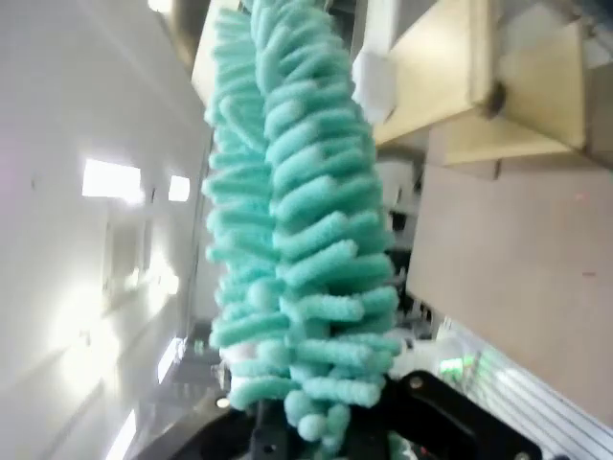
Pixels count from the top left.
Input: How far does the camera sit from point [400, 99]? A rough figure will do.
Output: 0.5 m
Input: How far does the camera sit from point [155, 425]? A rough figure will do.
Output: 3.1 m
Input: How far does the camera sit from point [34, 247]? A rough figure will do.
Output: 1.5 m
Input: How far does the camera sit from point [579, 216]? A rough figure will do.
Output: 0.5 m
Input: How far does the camera sit from point [101, 349]? A rough figure will do.
Output: 2.4 m
